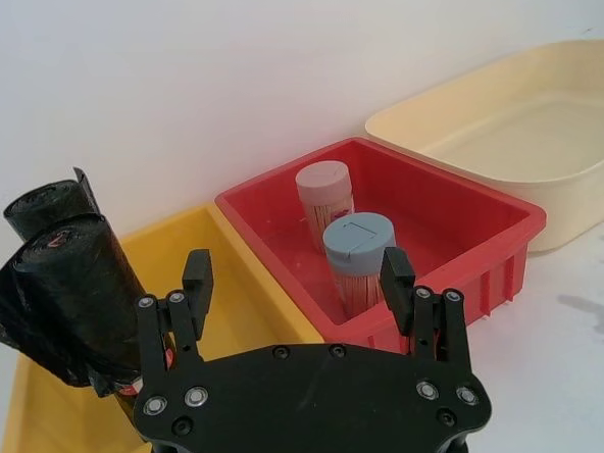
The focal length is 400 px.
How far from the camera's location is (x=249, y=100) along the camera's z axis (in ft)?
1.437

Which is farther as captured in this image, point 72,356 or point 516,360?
point 516,360

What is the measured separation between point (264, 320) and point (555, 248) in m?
0.266

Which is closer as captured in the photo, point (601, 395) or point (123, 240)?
point (601, 395)

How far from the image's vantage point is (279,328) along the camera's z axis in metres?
0.290

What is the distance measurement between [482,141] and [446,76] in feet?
0.337

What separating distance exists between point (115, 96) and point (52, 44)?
0.206 feet

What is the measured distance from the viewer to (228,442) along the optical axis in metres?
0.097

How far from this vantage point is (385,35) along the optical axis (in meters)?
0.486

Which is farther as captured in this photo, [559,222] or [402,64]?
[402,64]

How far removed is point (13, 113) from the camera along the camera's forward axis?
1.092 ft

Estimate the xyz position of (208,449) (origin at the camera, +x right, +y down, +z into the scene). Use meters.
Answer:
(-0.022, 0.053, 0.095)

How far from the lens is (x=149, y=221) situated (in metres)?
0.424

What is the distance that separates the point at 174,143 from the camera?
41.4 cm

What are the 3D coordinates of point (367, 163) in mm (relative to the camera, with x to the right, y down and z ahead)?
(73, -70, 450)

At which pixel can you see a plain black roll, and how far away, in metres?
(44, 203), 0.243 metres

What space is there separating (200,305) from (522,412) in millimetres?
220

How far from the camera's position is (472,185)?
329 millimetres
